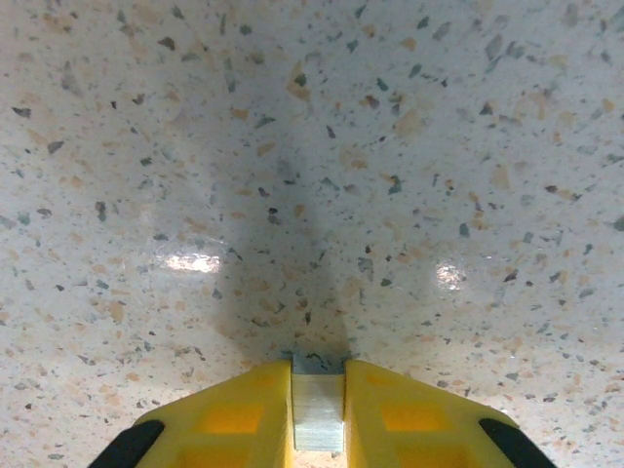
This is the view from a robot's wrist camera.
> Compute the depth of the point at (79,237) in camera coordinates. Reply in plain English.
From the lens, the point at (79,237) is about 8.0 centimeters away.
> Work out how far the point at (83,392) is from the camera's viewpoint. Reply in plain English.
From the viewpoint of this photo, the point at (83,392) is 9.8 centimeters away.
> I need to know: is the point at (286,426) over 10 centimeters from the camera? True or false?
false
